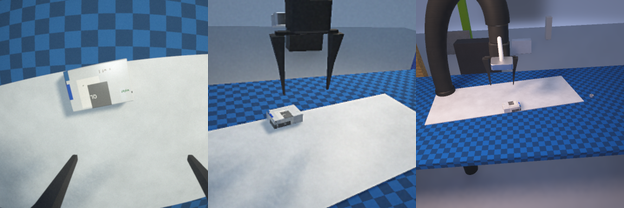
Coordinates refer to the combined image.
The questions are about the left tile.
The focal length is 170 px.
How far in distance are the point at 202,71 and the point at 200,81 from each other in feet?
0.044

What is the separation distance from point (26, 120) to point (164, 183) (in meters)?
0.224

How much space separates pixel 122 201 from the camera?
248 millimetres

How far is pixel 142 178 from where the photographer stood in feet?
0.759

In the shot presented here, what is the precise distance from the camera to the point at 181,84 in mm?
190

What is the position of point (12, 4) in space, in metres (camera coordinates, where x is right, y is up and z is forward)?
(-0.126, 0.131, 0.178)

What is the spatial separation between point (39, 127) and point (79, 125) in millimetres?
56

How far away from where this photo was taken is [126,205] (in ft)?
0.822

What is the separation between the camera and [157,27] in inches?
6.95

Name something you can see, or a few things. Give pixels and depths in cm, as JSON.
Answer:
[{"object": "box", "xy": [98, 85], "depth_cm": 17.6}]

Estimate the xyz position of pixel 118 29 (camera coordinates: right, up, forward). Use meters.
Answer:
(0.015, 0.086, 0.181)

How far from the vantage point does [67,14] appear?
179 millimetres

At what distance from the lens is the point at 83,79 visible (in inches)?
6.91

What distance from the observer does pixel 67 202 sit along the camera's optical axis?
25.6 centimetres
